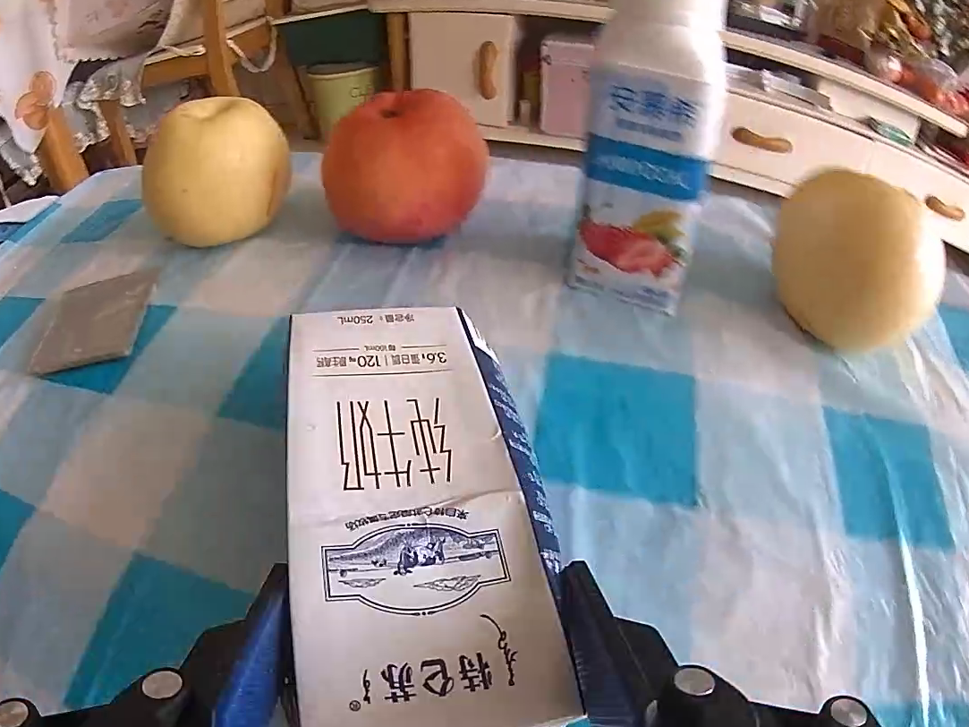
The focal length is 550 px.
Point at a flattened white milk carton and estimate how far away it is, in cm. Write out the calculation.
Pixel: (406, 526)
Opposite edges: (286, 557), (556, 544)
Apparent span = √((556 − 286)² + (557 − 544)²) = 270 px
Real span ≈ 5.4 cm
Distance from the camera = focal length × real span ÷ apparent span = 550 × 5.4 ÷ 270 = 11.0 cm
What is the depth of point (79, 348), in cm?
20.7
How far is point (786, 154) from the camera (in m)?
0.932
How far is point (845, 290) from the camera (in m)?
0.165
